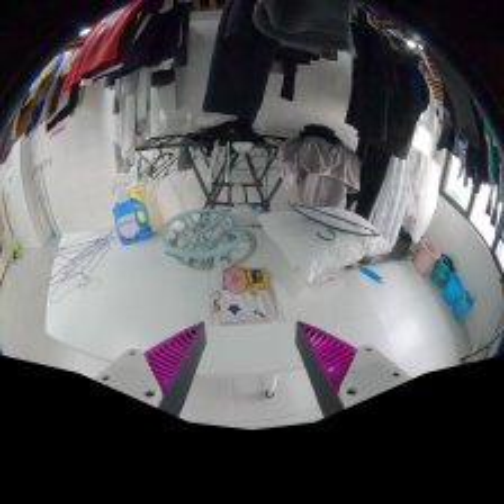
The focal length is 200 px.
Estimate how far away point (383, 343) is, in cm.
121.3
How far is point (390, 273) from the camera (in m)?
1.905
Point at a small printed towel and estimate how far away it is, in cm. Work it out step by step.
Position in the image: (239, 295)
Endpoints: (214, 293), (271, 293)
Size in pixels = 271 - 214 = 57 px
Actual size ≈ 16.5 cm
Distance from the camera = focal length × actual size / size in pixels = 200 × 16.5 / 57 = 57.9 cm
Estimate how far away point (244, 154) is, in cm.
112.4
